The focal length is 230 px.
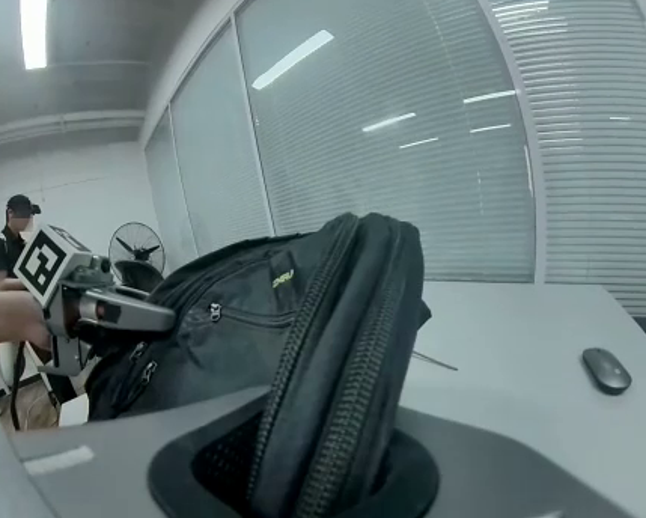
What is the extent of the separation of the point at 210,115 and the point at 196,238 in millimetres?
1010

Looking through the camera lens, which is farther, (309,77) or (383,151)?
(309,77)

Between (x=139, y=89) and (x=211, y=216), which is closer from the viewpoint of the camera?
(x=211, y=216)

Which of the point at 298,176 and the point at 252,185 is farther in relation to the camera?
the point at 252,185

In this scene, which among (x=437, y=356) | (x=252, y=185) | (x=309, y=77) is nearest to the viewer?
(x=437, y=356)

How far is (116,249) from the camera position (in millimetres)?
2010

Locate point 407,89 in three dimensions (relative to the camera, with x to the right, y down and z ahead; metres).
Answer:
(0.283, -0.553, 0.644)

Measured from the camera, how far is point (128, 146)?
222.3cm

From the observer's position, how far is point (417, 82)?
617mm

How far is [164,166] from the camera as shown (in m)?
1.94

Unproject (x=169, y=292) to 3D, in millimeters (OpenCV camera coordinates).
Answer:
(-163, 34, 208)

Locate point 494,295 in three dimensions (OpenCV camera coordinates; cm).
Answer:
(45.5, 8.9, 52.8)

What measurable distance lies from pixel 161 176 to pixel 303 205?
2037mm

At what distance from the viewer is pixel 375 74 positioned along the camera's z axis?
0.68 m

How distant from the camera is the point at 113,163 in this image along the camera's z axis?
2.11m

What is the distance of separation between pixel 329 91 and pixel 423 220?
0.62 meters

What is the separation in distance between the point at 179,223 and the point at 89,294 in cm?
217.7

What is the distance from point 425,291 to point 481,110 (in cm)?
56.1

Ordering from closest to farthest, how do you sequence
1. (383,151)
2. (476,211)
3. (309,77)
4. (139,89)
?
(476,211), (383,151), (309,77), (139,89)

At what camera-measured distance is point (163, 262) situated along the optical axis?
2.25m

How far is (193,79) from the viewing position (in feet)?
4.36

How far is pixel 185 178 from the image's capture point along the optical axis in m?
1.68

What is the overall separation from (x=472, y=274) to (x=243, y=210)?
46.53 inches
